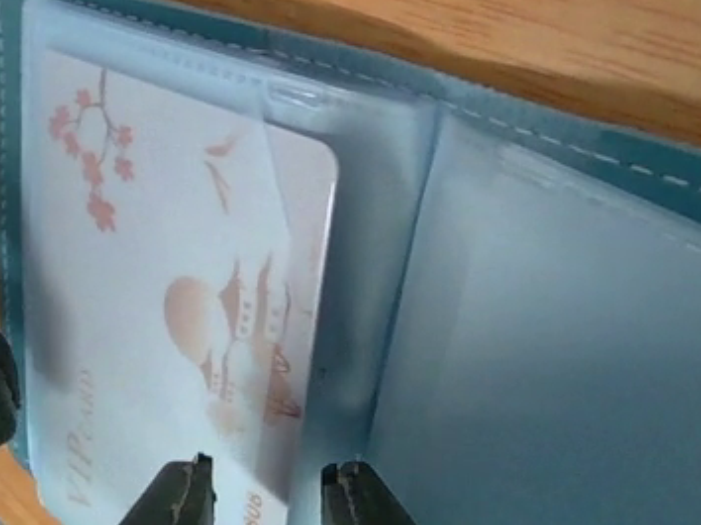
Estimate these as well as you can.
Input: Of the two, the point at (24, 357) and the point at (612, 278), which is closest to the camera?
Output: the point at (612, 278)
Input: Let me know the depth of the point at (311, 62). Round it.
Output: roughly 9 cm
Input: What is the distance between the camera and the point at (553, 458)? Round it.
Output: roughly 9 cm
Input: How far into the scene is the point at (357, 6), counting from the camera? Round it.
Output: roughly 9 cm
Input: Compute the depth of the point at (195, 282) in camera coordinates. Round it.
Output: roughly 10 cm
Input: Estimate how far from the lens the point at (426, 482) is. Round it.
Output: roughly 10 cm
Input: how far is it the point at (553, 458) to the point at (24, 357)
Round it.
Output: roughly 9 cm
